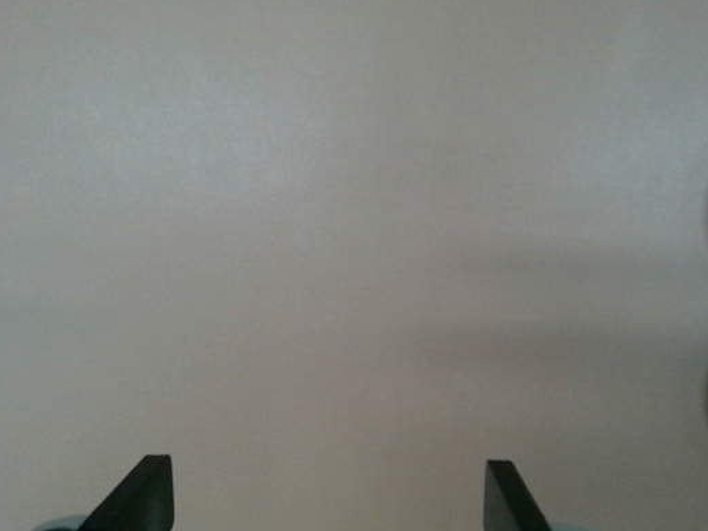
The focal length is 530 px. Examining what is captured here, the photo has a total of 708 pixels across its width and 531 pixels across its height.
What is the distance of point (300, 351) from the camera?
62.3cm

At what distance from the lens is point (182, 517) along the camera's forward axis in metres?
0.66

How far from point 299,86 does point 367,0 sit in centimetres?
11.5

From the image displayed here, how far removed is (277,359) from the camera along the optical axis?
0.62m

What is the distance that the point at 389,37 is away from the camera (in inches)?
22.56

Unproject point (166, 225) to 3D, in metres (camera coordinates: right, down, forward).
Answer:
(-0.214, -0.046, 0.610)

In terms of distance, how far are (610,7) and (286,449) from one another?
614 millimetres

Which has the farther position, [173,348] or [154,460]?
[173,348]

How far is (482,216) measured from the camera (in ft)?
1.95

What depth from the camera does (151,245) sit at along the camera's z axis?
2.014 ft

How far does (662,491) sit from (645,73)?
492 millimetres

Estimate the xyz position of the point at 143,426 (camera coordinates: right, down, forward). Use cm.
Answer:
(-25.8, 19.7, 64.5)

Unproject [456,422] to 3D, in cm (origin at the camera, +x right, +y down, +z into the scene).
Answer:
(12.3, 18.8, 62.7)

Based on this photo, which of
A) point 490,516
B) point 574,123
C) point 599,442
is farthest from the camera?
point 599,442

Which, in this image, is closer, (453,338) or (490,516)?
(490,516)

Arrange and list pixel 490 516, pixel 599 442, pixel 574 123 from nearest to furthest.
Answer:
pixel 490 516
pixel 574 123
pixel 599 442

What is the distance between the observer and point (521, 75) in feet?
1.88

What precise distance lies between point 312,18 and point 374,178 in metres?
0.18

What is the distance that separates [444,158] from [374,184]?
0.08 meters

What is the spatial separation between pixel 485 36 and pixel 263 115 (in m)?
0.25

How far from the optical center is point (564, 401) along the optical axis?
2.028 ft

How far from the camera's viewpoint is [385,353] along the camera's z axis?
2.032 ft

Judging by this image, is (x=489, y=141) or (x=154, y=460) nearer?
(x=154, y=460)
